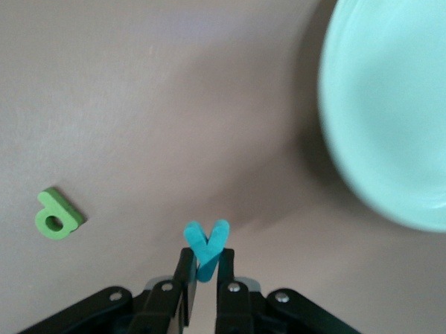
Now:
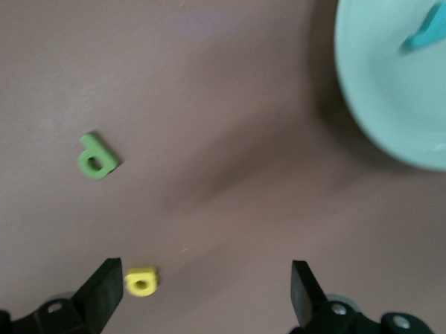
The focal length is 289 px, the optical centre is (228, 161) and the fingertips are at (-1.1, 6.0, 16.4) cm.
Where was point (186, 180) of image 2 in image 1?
[158, 238]
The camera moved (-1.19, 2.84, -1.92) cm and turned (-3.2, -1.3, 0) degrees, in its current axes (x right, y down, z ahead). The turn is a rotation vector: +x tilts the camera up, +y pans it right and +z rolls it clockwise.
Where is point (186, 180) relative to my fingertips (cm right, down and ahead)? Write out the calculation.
In image 1: (158, 238)
Lens distortion: small
Without the rotation = (158, 238) rotated by (3.2, 1.3, 0) degrees = (166, 221)
Disparity in y = 221 − 180 = 41 px
Pixels from centre = 221 − 161 = 60 px
Depth = (focal length × move down − pixels from centre × move ahead) ÷ disparity = (289 × 2.84 − 60 × (-1.92)) ÷ 41 = (820.76 − (-115.2)) ÷ 41 = 935.96 ÷ 41 = 22.8 cm
Right of the camera = (x − centre x) × depth ÷ focal length = (186 − 228) × 22.8 ÷ 289 = -3.3 cm
Down from the camera = (y − centre y) × depth ÷ focal length = (180 − 161) × 22.8 ÷ 289 = 1.5 cm
Offset = (right, down, depth) − fingertips = (-3.3, 1.5, 22.8) − (-1.1, 6.0, 16.4) = (-2.2, -4.5, 6.4) cm
If I closed now, would that point be between the fingertips? no
